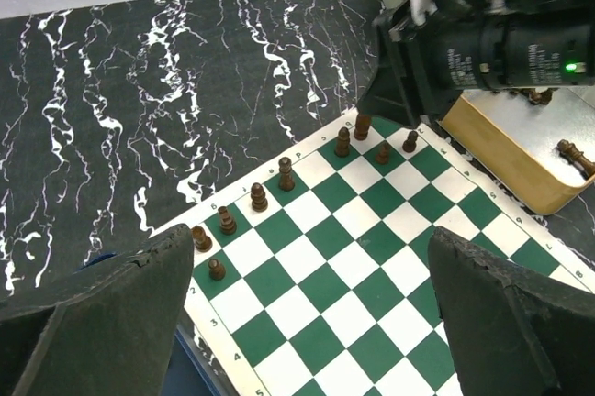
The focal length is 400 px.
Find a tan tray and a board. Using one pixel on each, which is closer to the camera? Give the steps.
Tan tray: at (527, 133), depth ≈ 47.4 cm
Board: at (316, 320), depth ≈ 36.0 cm
Compare the depths: 36.0 < 47.4
Closer: board
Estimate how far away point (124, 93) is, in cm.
49.1
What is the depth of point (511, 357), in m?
0.086
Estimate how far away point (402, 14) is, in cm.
29.5
